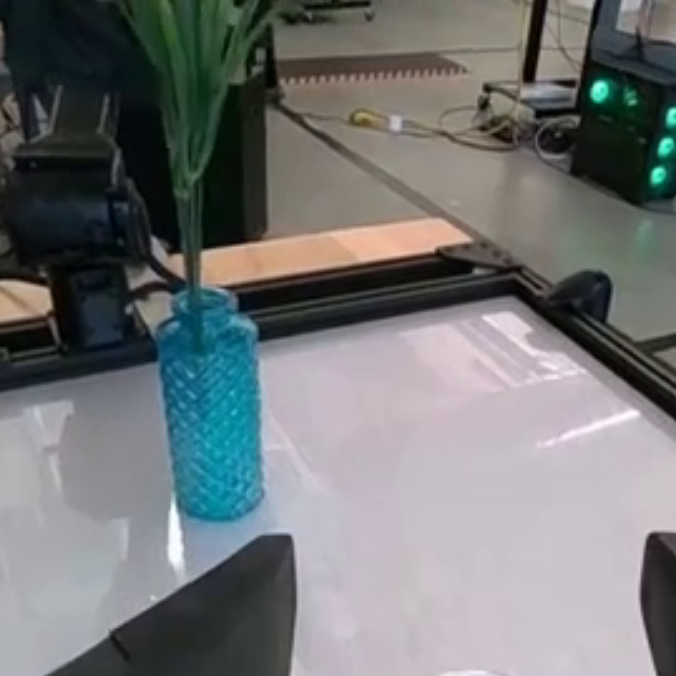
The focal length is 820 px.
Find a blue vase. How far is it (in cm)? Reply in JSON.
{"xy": [204, 368], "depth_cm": 43.4}
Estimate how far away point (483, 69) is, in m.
5.27
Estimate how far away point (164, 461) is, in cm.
53.5
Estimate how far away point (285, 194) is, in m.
3.43
